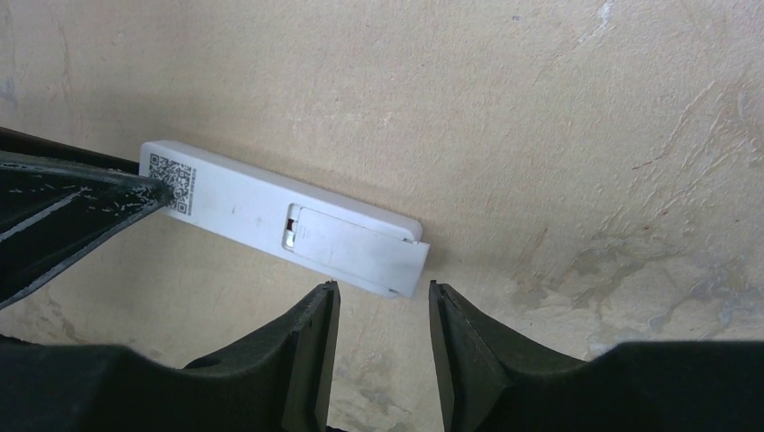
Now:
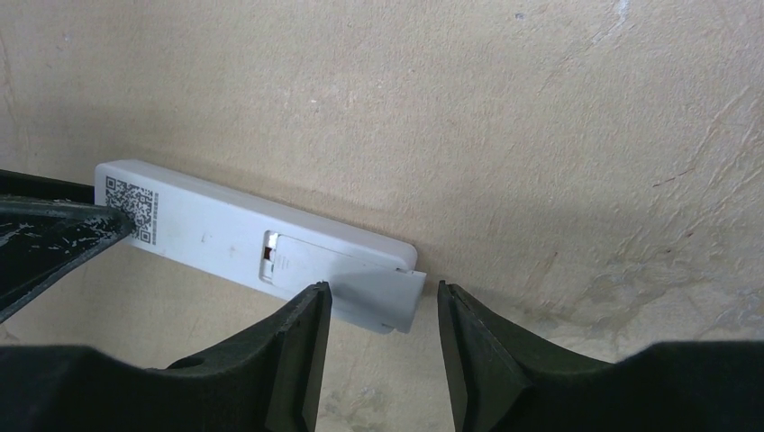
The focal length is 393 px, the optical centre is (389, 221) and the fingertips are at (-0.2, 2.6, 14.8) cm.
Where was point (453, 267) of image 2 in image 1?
[454, 241]
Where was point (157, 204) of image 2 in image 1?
[194, 179]
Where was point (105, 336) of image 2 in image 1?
[138, 303]
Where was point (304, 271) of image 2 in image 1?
[323, 240]
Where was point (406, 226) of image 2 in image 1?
[413, 203]
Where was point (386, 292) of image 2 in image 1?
[394, 260]
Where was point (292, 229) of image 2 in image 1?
[313, 202]
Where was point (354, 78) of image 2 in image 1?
[370, 71]
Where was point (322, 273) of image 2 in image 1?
[338, 242]
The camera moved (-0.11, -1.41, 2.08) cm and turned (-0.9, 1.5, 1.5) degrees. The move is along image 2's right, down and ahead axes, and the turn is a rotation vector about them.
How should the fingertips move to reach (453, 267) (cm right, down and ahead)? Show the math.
Match in image 1: (454, 241)
Lens distortion: small
With the camera's turn undone = (454, 241) rotated by (0.9, -1.5, -1.5) degrees = (444, 233)
Parallax in y = 233 − 267 = -34 px
Pixels from centre = 233 − 221 = 12 px
Depth = (focal length × move down − pixels from centre × move ahead) ÷ parallax = (393 × (-1.41) − 12 × 2.08) ÷ (-34) = (-554.13 − 24.96) ÷ (-34) = -579.09 ÷ (-34) = 17.0 cm
Right of the camera = (x − centre x) × depth ÷ focal length = (453 − 389) × 17.0 ÷ 393 = 2.8 cm
Down from the camera = (y − centre y) × depth ÷ focal length = (267 − 221) × 17.0 ÷ 393 = 2.0 cm
From the fingertips = (right, down, depth) − fingertips = (2.8, 2.0, 17.0) − (-0.2, 2.6, 14.8) = (3.0, -0.6, 2.2) cm
If I closed now, would that point be between the fingertips? no
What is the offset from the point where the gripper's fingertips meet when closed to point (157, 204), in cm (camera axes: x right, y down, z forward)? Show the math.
Match in image 1: (194, 179)
Lens distortion: small
With the camera's turn undone = (194, 179) rotated by (0.9, -1.5, -1.5) degrees = (180, 177)
Parallax in y = 177 − 204 = -27 px
Pixels from centre = 177 − 221 = -44 px
Depth = (focal length × move down − pixels from centre × move ahead) ÷ parallax = (393 × (-1.41) − (-44) × 2.08) ÷ (-27) = (-554.13 − (-91.52)) ÷ (-27) = -462.61 ÷ (-27) = 17.1 cm
Right of the camera = (x − centre x) × depth ÷ focal length = (157 − 389) × 17.1 ÷ 393 = -10.1 cm
Down from the camera = (y − centre y) × depth ÷ focal length = (204 − 221) × 17.1 ÷ 393 = -0.7 cm
From the fingertips = (right, down, depth) − fingertips = (-10.1, -0.7, 17.1) − (-0.2, 2.6, 14.8) = (-9.9, -3.3, 2.3) cm
If I closed now, would that point be between the fingertips? no
